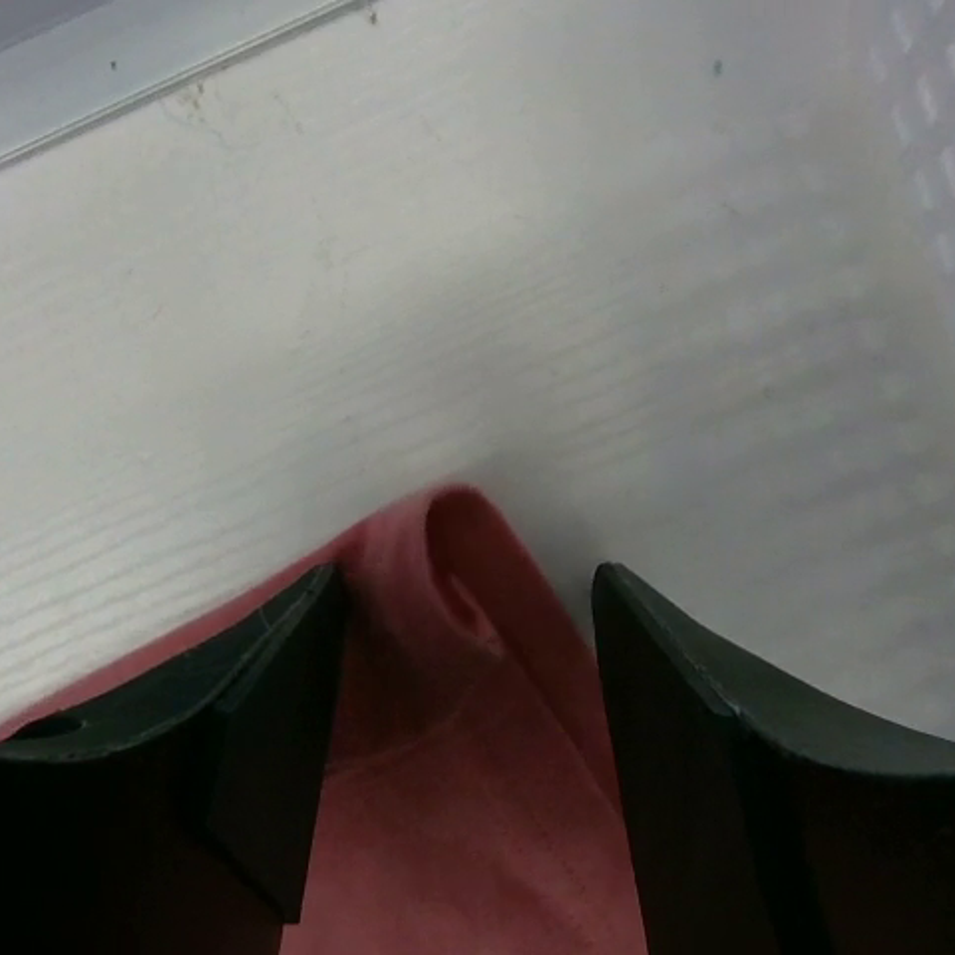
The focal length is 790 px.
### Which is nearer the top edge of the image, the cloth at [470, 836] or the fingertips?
The fingertips

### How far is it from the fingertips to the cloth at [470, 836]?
Around 0.050 m

